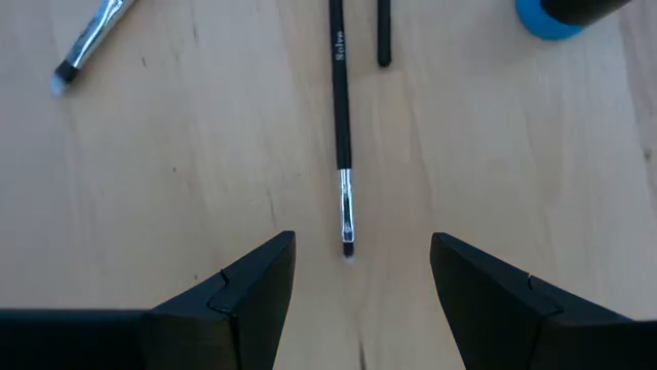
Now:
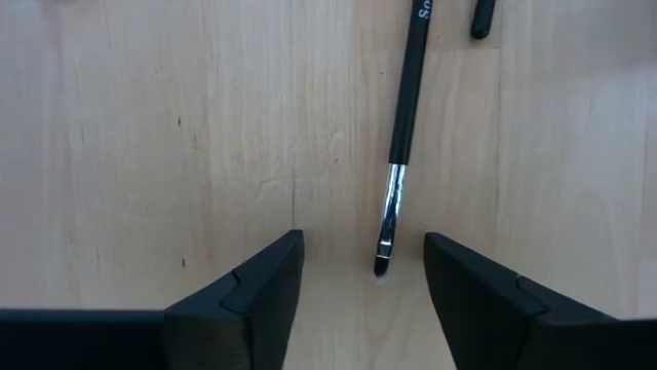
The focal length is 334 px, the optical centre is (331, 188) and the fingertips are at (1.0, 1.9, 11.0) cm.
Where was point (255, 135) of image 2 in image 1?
[233, 169]
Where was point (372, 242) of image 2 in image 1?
[338, 231]
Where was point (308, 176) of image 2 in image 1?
[280, 191]
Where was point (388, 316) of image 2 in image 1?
[363, 287]
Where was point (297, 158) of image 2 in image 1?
[269, 180]
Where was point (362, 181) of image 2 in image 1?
[322, 188]
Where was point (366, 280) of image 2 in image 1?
[339, 261]
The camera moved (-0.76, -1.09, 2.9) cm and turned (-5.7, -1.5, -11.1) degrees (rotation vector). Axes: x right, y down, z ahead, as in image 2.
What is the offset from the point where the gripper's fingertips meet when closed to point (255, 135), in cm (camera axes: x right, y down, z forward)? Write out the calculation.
In image 1: (233, 169)
Lens distortion: small
With the camera's turn undone = (233, 169) rotated by (5.7, 1.5, 11.1) degrees = (250, 118)
Disparity in y = 118 - 135 = -17 px
Pixels from centre = 118 - 188 = -70 px
Depth = (focal length * move down - pixels from centre * move ahead) / disparity = (334 * (-1.09) - (-70) * 2.9) / (-17) = (-364.06 - (-203)) / (-17) = -161.06 / (-17) = 9.5 cm
Right of the camera = (x - centre x) * depth / focal length = (255 - 331) * 9.5 / 334 = -2.2 cm
Down from the camera = (y - centre y) * depth / focal length = (135 - 188) * 9.5 / 334 = -1.5 cm
From the fingertips = (right, down, depth) - fingertips = (-2.2, -1.5, 9.5) - (1.0, 1.9, 11.0) = (-3.2, -3.4, -1.5) cm
Between the fingers? no
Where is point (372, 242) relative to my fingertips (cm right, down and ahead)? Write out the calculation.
In image 1: (338, 231)
Lens distortion: small
With the camera's turn undone = (338, 231) rotated by (5.7, 1.5, 11.1) degrees = (341, 199)
Disparity in y = 199 - 242 = -43 px
Pixels from centre = 199 - 188 = 11 px
Depth = (focal length * move down - pixels from centre * move ahead) / disparity = (334 * (-1.09) - 11 * 2.9) / (-43) = (-364.06 - 31.9) / (-43) = -395.96 / (-43) = 9.2 cm
Right of the camera = (x - centre x) * depth / focal length = (372 - 331) * 9.2 / 334 = 1.1 cm
Down from the camera = (y - centre y) * depth / focal length = (242 - 188) * 9.2 / 334 = 1.5 cm
From the fingertips = (right, down, depth) - fingertips = (1.1, 1.5, 9.2) - (1.0, 1.9, 11.0) = (0.1, -0.4, -1.8) cm
Between the fingers? yes
